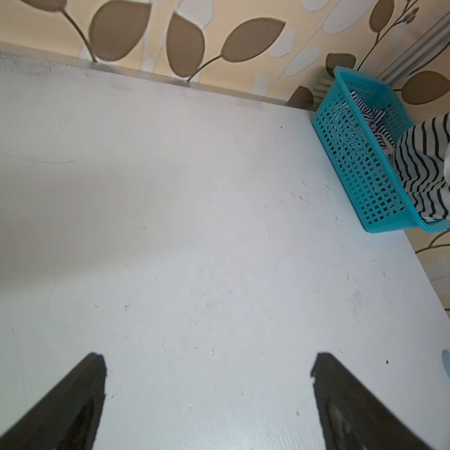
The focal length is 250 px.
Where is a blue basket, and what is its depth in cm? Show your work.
Location: (382, 203)
Endpoints: (335, 68), (414, 227)
Size in pixels = √((414 - 335)² + (227 - 68)²) = 178 px
Actual size ≈ 32.3 cm
Distance from the camera = focal length × actual size / size in pixels = 250 × 32.3 / 178 = 45.4 cm
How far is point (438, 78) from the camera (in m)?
0.58
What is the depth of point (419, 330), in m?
0.48
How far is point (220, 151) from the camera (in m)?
0.41
